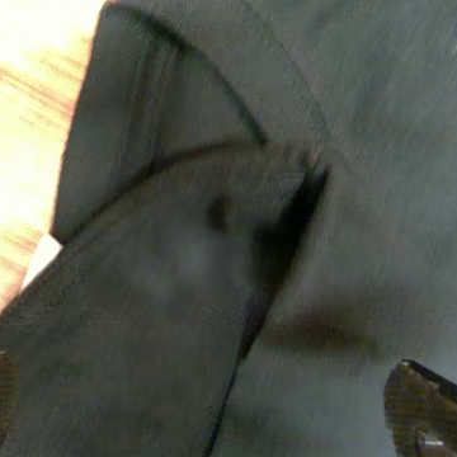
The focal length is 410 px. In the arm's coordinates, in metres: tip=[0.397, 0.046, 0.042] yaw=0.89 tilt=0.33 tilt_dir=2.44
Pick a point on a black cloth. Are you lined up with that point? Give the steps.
Black cloth: at (381, 236)
Going straight down, the gripper lands at: (199, 308)
Gap right in the picture ≈ 0.062 m
Gap up in the picture ≈ 0.026 m
Picture right, in the arm's axes = (cos(yaw), sin(yaw)) = (cos(0.89), sin(0.89)) = (0.629, 0.777)
Picture up, in the arm's axes = (-sin(yaw), cos(yaw)) = (-0.777, 0.629)
Move = gap right × picture right + gap up × picture up = 0.062 × (0.629, 0.777) + 0.026 × (-0.777, 0.629) = (0.019, 0.065) m
New position = tip + move = (0.397, 0.046) + (0.019, 0.065) = (0.416, 0.111) m
Distance to move = √(0.019² + 0.065²) = 0.068 m
Lined up (within 0.02 m)? 0.068 ≥ 0.02, so no
